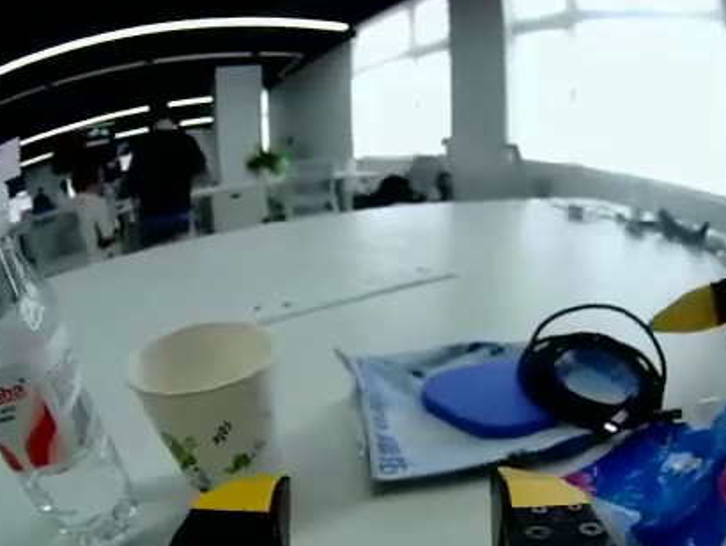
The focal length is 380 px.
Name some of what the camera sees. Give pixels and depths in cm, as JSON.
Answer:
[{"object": "paper cup", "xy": [206, 396], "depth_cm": 13.1}]

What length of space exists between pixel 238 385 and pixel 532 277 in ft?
1.484

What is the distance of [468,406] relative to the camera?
216 millimetres

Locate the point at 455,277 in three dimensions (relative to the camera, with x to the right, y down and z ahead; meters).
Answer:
(0.123, 0.005, 0.488)

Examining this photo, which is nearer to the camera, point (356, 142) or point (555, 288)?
point (555, 288)

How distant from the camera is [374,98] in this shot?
400.0 centimetres

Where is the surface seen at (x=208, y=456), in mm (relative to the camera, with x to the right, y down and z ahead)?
(-69, 78, 140)

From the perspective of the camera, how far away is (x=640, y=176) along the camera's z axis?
5.972 feet

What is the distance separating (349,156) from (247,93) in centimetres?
209.4

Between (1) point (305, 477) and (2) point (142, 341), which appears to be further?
(2) point (142, 341)

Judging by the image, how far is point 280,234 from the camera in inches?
32.00

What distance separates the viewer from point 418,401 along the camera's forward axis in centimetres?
23.1

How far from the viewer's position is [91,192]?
6.599 ft

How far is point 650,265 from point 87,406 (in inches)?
31.07

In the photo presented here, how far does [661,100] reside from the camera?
61.41 inches

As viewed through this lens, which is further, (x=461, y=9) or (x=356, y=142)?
(x=356, y=142)

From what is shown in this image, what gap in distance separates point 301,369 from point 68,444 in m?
0.199

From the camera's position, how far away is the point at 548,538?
61 mm
